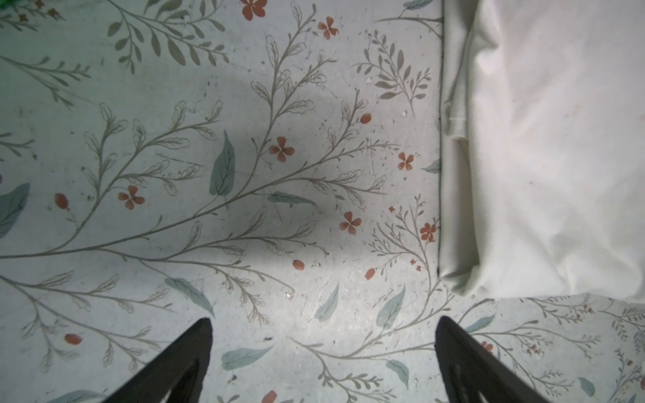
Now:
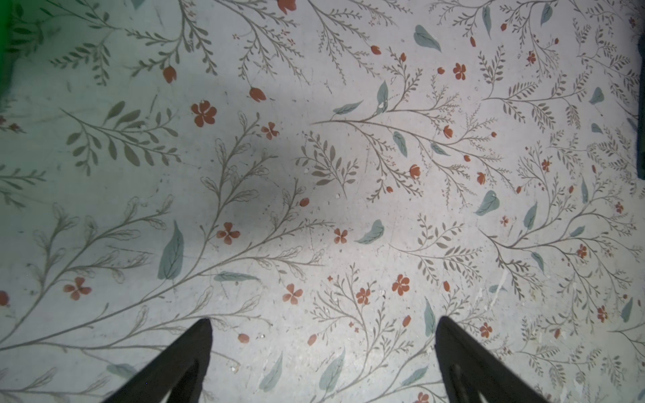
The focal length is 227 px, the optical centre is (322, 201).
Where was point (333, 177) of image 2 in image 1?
[400, 90]
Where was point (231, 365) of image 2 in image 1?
[286, 291]
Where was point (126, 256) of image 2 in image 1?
[177, 167]
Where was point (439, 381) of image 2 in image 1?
[506, 332]
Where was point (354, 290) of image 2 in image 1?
[418, 225]
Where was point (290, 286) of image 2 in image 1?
[348, 214]
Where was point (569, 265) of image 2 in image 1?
out of view
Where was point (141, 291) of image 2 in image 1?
[193, 205]
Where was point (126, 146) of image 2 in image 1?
[169, 41]
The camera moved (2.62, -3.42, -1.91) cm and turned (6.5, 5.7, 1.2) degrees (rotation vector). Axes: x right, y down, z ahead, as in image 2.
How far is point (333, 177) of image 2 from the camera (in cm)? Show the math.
Match in image 1: (400, 90)
Lens distortion: small, but non-square pixels can throw off triangulation
Estimated depth ≈ 18.0 cm
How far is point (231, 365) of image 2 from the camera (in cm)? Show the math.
Match in image 1: (286, 291)
Lens distortion: small, but non-square pixels can throw off triangulation
Estimated depth ≈ 15.4 cm
